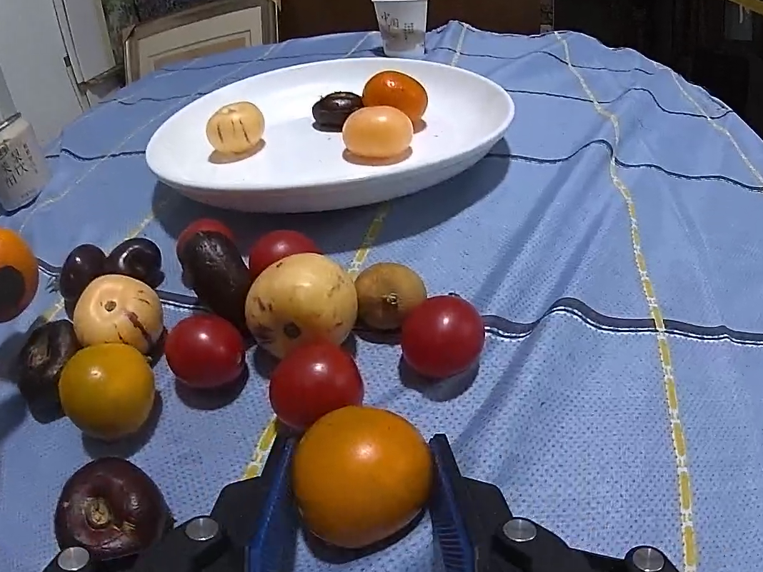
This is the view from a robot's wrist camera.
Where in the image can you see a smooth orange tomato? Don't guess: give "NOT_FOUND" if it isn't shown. (362,475)
